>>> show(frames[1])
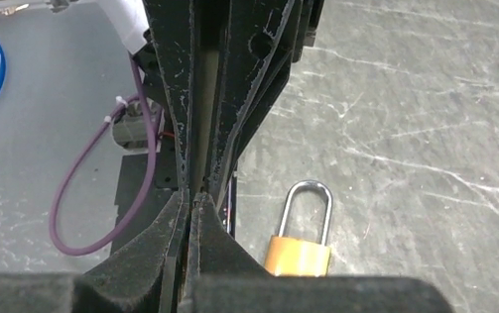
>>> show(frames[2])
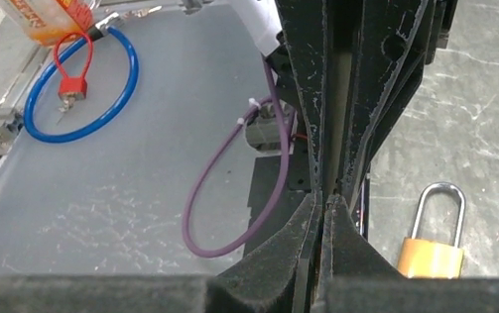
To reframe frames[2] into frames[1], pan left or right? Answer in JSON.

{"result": "right"}

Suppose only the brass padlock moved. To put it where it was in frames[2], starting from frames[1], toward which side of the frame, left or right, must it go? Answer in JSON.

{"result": "right"}

